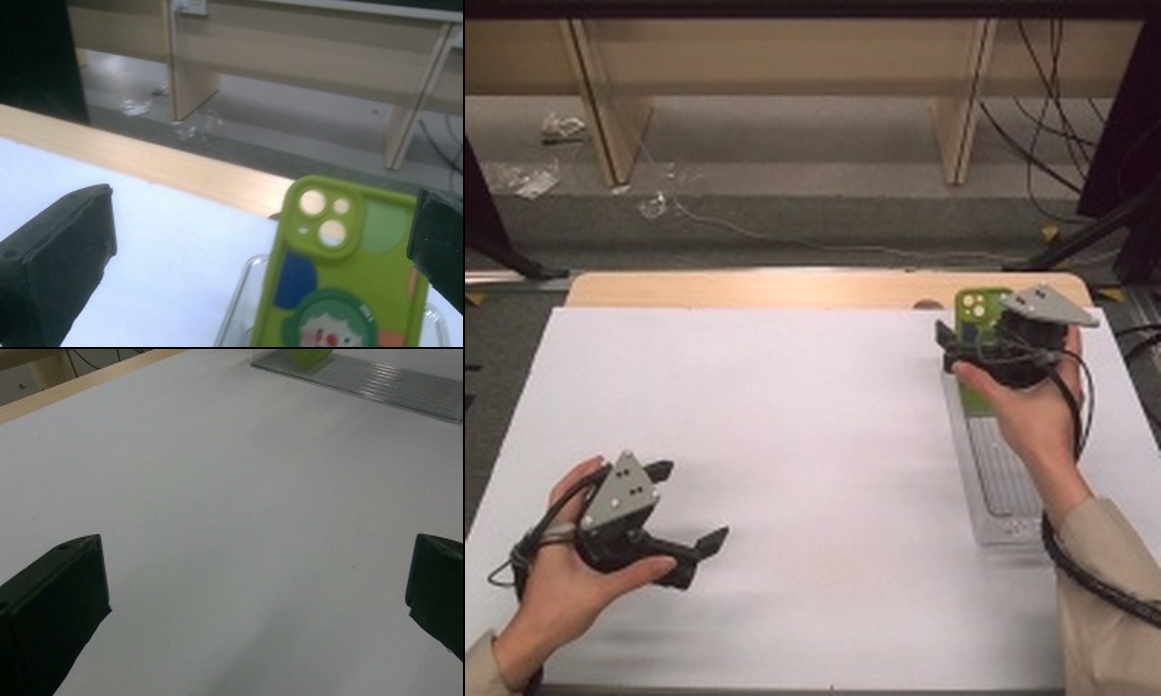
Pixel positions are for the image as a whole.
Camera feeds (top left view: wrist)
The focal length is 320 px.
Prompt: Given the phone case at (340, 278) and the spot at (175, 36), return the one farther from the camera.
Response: The spot at (175, 36) is the more distant one.

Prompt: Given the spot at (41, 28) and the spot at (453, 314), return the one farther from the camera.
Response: The spot at (41, 28) is the more distant one.

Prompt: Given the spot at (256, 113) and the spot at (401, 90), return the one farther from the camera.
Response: The spot at (256, 113) is the more distant one.

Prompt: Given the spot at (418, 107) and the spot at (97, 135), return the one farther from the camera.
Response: The spot at (418, 107) is the more distant one.

